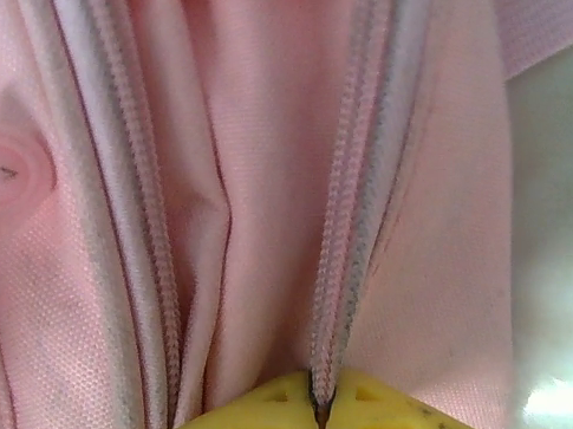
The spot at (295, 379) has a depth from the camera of 0.085 m.
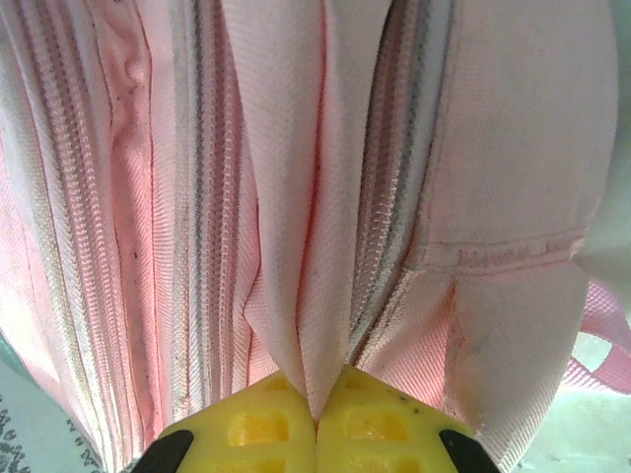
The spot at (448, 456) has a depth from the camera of 0.056 m.
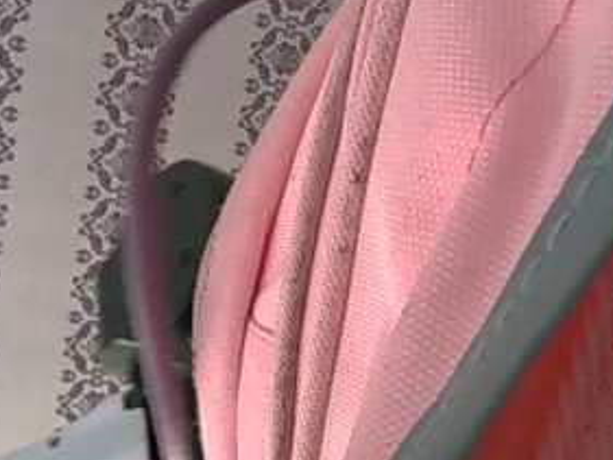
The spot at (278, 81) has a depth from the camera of 0.821 m.
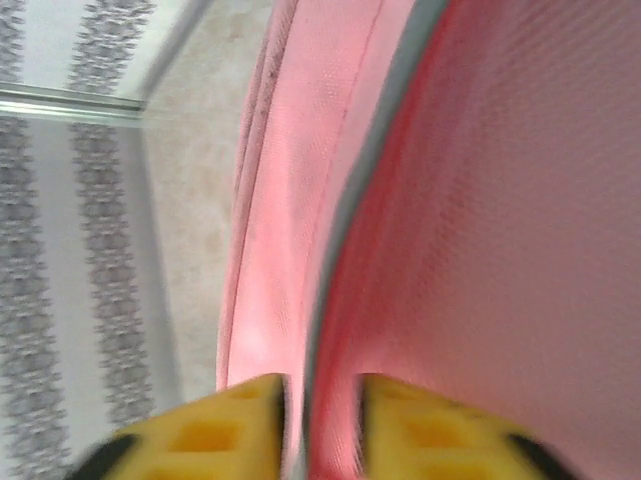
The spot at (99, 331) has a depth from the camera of 0.669 m.
